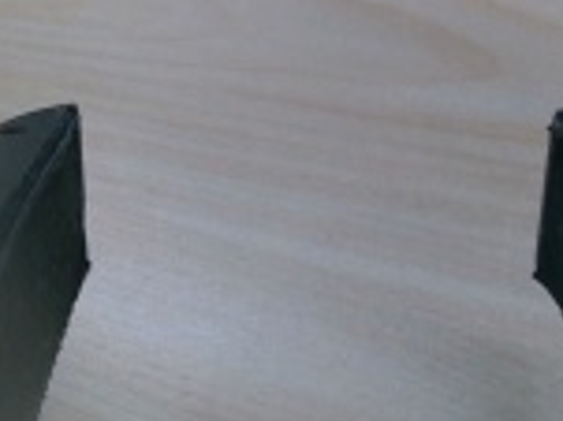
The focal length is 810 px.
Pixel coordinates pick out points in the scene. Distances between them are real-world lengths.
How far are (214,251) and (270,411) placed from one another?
0.100ft

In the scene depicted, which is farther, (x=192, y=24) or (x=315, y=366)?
(x=192, y=24)

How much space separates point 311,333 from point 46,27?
9.4 centimetres

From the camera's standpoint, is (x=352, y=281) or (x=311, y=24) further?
(x=311, y=24)

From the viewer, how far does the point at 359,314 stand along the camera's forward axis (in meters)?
0.142

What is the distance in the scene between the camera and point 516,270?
0.466 feet

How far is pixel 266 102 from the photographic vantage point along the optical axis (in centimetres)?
16.4

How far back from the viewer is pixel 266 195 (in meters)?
0.154

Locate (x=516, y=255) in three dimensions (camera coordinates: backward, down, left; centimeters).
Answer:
(-14.4, 0.7, -4.0)

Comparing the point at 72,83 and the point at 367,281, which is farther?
the point at 72,83

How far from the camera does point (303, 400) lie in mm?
136

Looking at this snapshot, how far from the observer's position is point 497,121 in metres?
0.156

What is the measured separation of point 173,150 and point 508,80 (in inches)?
2.67

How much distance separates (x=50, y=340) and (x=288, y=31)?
10.2 centimetres

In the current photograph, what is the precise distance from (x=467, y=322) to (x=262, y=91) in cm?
6.1

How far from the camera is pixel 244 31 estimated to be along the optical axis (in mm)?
173

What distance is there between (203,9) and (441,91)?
0.185 ft

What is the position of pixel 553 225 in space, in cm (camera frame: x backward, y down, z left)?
(-10.1, 0.2, -3.3)

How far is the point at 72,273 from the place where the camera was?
9.9 centimetres

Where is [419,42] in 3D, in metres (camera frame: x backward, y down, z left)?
(-0.167, -0.035, -0.029)

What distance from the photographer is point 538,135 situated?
6.06 inches
